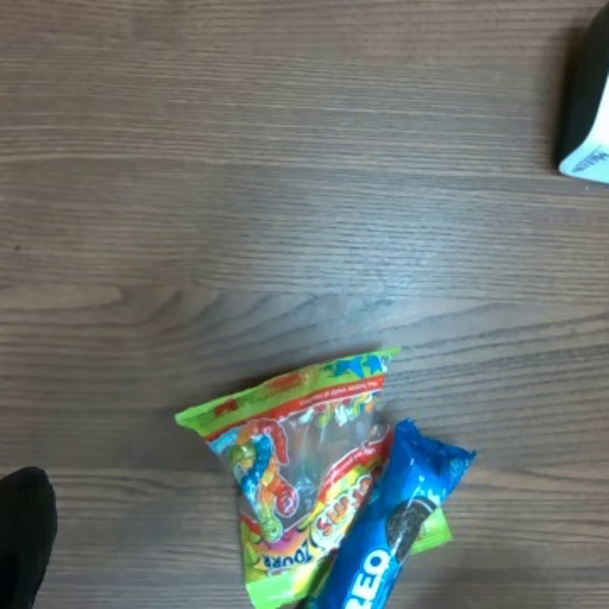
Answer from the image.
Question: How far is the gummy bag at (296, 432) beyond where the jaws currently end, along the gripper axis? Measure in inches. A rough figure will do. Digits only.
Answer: 8

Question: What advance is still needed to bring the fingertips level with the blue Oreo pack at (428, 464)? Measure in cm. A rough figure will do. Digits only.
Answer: 19

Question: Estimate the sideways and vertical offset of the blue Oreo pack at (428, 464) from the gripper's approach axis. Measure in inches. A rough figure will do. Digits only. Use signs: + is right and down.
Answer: (2, 7)

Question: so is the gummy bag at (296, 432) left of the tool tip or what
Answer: Yes.

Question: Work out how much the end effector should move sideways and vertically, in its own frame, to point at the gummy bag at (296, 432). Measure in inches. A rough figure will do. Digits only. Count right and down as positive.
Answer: (-1, 6)

